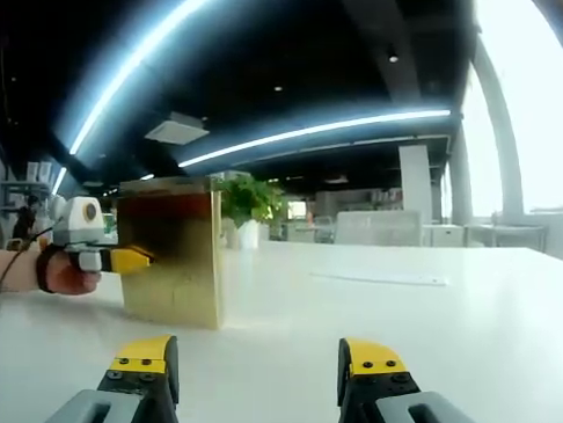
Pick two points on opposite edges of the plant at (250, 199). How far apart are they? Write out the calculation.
Real size ≈ 17.9 cm
Edges: (245, 175), (254, 219)
Size in the image = √((254 − 245)² + (219 − 175)²) = 45 px
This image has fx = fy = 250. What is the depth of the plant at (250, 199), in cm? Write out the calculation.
Depth = focal length × real size / size in the image = 250 × 17.9 / 45 = 99.4 cm
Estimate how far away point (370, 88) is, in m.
2.887
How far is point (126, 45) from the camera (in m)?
1.838
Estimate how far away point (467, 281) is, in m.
0.346
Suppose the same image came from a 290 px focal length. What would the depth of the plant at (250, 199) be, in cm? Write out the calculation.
Depth = focal length × real size / size in the image = 290 × 17.9 / 45 = 115.4 cm
